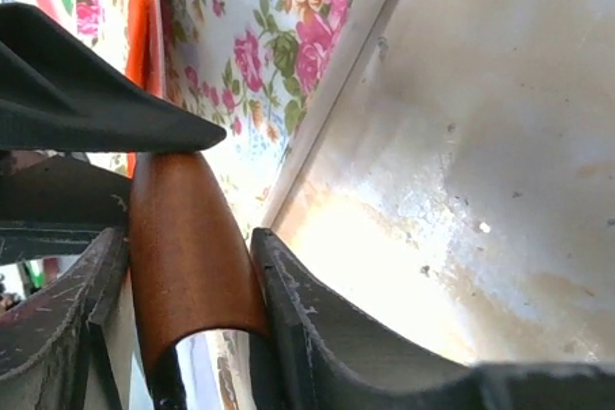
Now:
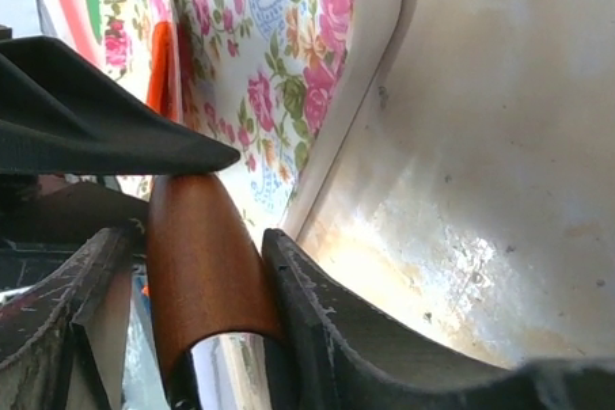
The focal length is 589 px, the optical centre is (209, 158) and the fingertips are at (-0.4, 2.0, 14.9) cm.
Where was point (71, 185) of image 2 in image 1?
[47, 158]
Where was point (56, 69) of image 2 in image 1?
[34, 39]
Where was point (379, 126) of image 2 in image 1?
[377, 79]
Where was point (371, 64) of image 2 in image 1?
[371, 14]
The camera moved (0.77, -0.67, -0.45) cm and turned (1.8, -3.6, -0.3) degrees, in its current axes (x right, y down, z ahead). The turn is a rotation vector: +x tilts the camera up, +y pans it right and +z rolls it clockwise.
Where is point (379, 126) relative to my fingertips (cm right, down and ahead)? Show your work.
In image 1: (377, 79)
Lens distortion: small
Corrected for the turn = (377, 79) rotated by (-1.8, 3.6, 0.3) degrees = (417, 97)
Shift in x = 417 - 379 = 38 px
Pixels from centre = 417 - 209 = 208 px
Depth = (focal length · move right - pixels from centre · move ahead) / shift = (589 · 0.77 - 208 · (-0.45)) / 38 = (453.53 - (-93.6)) / 38 = 547.13 / 38 = 14.4 cm
Right of the camera = (x - centre x) · depth / focal length = (379 - 209) · 14.4 / 589 = 4.2 cm
Down from the camera = (y - centre y) · depth / focal length = (126 - 158) · 14.4 / 589 = -0.8 cm
From the fingertips = (right, down, depth) - fingertips = (4.2, -0.8, 14.4) - (-0.4, 2.0, 14.9) = (4.6, -2.8, -0.5) cm
Between the fingers? no
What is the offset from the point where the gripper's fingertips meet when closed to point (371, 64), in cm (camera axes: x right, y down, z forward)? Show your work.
In image 1: (371, 14)
Lens distortion: small
Corrected for the turn = (371, 14) rotated by (-1.8, 3.6, 0.3) degrees = (411, 32)
Shift in x = 411 - 371 = 40 px
Pixels from centre = 411 - 209 = 202 px
Depth = (focal length · move right - pixels from centre · move ahead) / shift = (589 · 0.77 - 202 · (-0.45)) / 40 = (453.53 - (-90.9)) / 40 = 544.43 / 40 = 13.6 cm
Right of the camera = (x - centre x) · depth / focal length = (371 - 209) · 13.6 / 589 = 3.7 cm
Down from the camera = (y - centre y) · depth / focal length = (64 - 158) · 13.6 / 589 = -2.2 cm
From the fingertips = (right, down, depth) - fingertips = (3.7, -2.2, 13.6) - (-0.4, 2.0, 14.9) = (4.1, -4.2, -1.3) cm
Between the fingers? no
